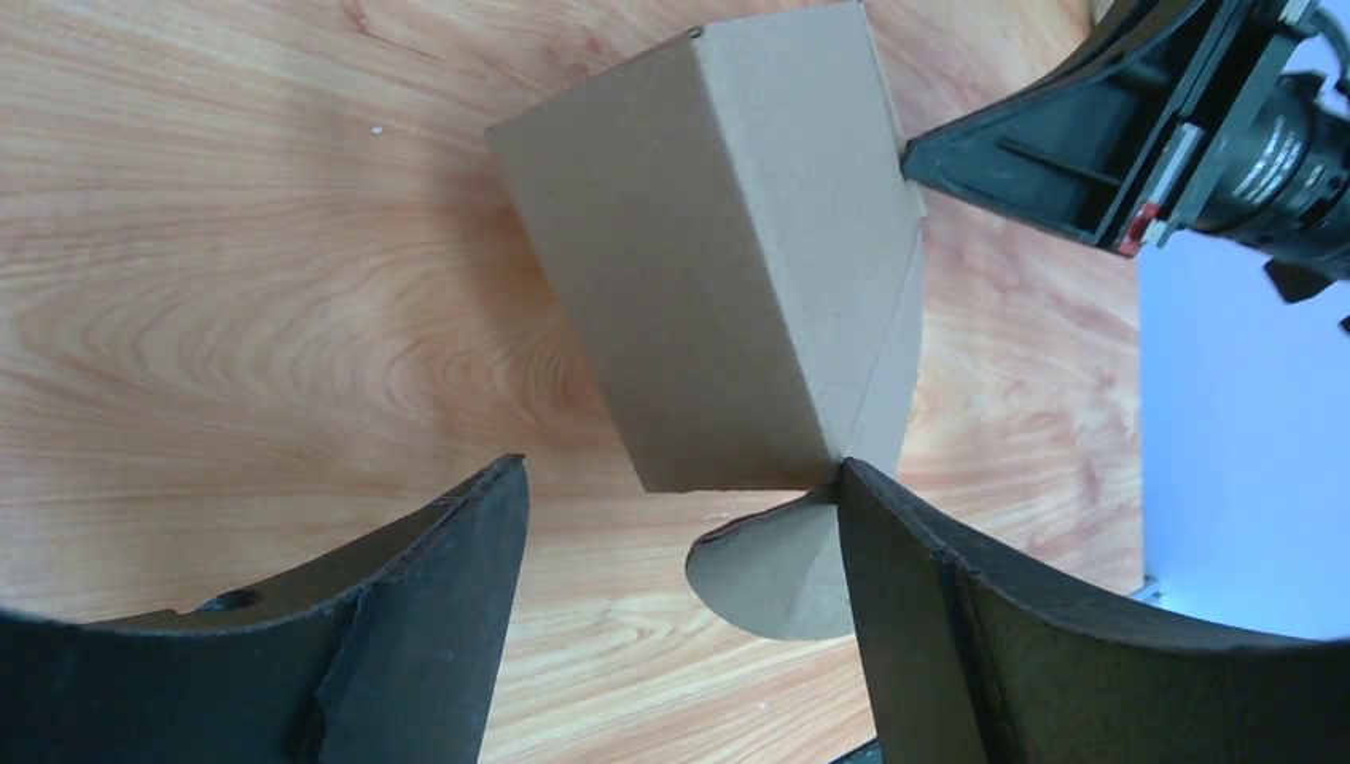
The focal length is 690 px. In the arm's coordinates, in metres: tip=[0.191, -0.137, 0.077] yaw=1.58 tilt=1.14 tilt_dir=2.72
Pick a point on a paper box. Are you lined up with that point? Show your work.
Paper box: at (718, 206)
Where the gripper would land if it went straight down: (649, 467)
Error right in the image: about -0.011 m, after correcting for the viewing angle (in raw pixels, the point is right of the landing spot)
Error up in the image: about 0.051 m
Image right, in the arm's axes = (cos(yaw), sin(yaw)) = (cos(1.58), sin(1.58)) = (-0.009, 1.000)
Image up, in the arm's axes = (-sin(yaw), cos(yaw)) = (-1.000, -0.009)
Move = error right * image right + error up * image up = -0.011 * (-0.009, 1.000) + 0.051 * (-1.000, -0.009) = (-0.051, -0.011) m
Goal = tip + move = (0.191, -0.137) + (-0.051, -0.011) = (0.140, -0.148) m
Length of the move = sqrt((-0.051)^2 + (-0.011)^2) = 0.052 m
Lined up (within 0.02 m)? 0.052 >= 0.02, so no
